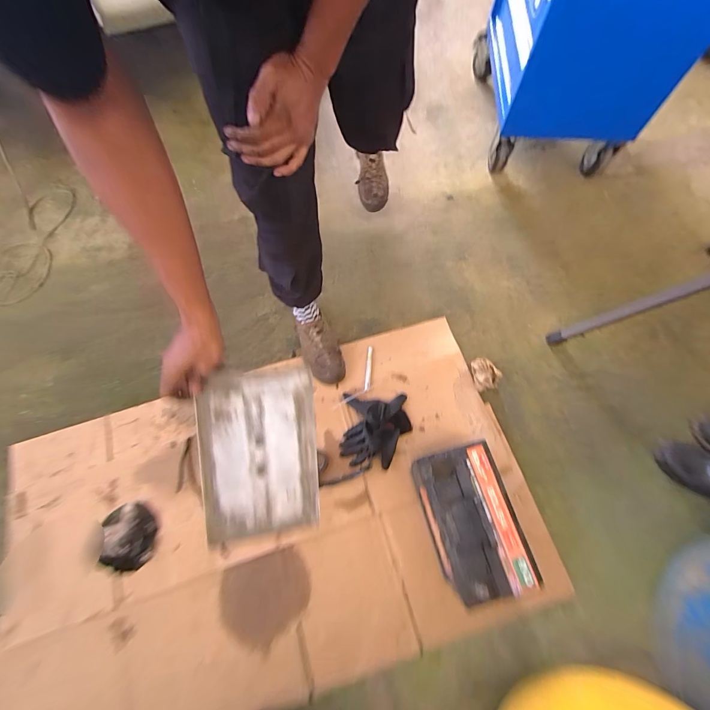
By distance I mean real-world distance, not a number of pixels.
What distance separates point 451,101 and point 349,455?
5.364 feet

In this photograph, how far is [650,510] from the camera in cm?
86.3

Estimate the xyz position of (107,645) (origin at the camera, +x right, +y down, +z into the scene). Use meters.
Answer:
(-0.573, 0.671, 0.771)

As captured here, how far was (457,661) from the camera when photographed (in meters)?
0.787

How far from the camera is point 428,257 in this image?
118.2 centimetres

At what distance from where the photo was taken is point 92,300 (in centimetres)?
114.8

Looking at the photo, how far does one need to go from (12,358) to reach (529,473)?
160.7 cm

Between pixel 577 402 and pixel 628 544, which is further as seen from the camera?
pixel 577 402

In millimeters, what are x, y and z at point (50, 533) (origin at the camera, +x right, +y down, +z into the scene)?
(-783, 459, 858)

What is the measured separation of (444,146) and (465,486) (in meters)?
1.316

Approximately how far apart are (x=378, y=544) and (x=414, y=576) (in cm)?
11.2

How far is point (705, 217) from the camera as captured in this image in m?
1.196

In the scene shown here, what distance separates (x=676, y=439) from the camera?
941 mm

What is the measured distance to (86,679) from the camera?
0.741 meters

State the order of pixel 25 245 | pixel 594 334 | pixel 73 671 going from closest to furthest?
pixel 73 671 < pixel 594 334 < pixel 25 245

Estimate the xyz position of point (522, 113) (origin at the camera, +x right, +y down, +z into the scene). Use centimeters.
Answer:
(50.9, -73.5, 101.4)

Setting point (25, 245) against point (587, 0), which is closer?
point (587, 0)

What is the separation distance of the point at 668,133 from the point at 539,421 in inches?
55.93

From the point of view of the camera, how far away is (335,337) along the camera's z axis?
105.9cm

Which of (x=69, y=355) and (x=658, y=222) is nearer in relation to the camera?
(x=69, y=355)

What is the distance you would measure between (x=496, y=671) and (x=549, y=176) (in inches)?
64.67

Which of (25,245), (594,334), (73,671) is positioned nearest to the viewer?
(73,671)

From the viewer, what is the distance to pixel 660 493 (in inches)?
34.91
